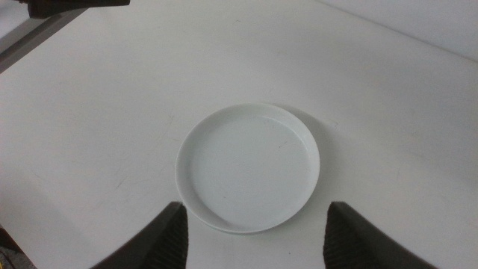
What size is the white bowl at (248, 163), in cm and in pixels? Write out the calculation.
Physical size ≈ 18.3 cm
Edge pixels: (175, 168), (319, 168)
Size in the image = 319 - 175 = 144 px
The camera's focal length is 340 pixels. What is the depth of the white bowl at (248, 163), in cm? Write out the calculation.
Distance = focal length · physical size / size in the image = 340 · 18.3 / 144 = 43.2 cm
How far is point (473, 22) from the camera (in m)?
0.483
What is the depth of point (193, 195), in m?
0.427
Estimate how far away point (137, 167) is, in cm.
47.4
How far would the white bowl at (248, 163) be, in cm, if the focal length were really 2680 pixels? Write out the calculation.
Distance = focal length · physical size / size in the image = 2680 · 18.3 / 144 = 340.6 cm
